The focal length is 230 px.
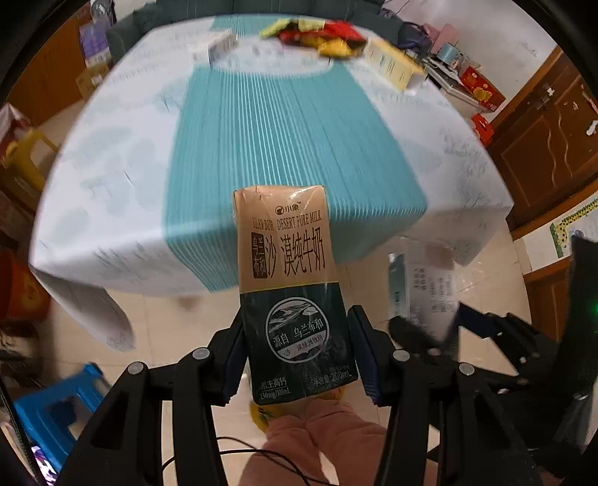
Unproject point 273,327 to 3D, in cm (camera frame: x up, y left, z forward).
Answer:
(-3.1, 1.1, 9.3)

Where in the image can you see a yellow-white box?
[392,63]

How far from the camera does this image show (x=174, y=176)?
155 mm

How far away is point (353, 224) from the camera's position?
18.6cm

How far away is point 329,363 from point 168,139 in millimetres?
212

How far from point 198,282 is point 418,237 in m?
0.267

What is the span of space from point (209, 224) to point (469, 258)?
485 mm

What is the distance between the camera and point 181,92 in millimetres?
190

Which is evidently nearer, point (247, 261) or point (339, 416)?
point (247, 261)

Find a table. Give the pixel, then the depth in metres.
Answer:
(111,179), 0.144 metres

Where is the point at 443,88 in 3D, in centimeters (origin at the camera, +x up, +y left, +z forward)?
(113.7, -99.7, 103.8)

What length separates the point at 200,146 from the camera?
168 millimetres

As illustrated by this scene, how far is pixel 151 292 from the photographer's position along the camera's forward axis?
0.236 m

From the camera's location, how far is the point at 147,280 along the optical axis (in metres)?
0.196

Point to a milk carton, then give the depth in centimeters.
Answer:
(287, 261), 10.0 centimeters

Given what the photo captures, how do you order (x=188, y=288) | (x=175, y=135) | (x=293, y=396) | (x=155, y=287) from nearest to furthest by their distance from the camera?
(x=293, y=396) < (x=175, y=135) < (x=155, y=287) < (x=188, y=288)

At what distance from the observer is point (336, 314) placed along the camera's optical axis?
0.322 ft

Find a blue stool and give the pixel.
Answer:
(56, 407)

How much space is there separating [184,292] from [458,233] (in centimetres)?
40.3

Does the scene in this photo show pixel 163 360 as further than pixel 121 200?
Yes

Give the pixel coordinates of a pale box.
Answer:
[221, 45]

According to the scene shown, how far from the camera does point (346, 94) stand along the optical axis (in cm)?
23.1
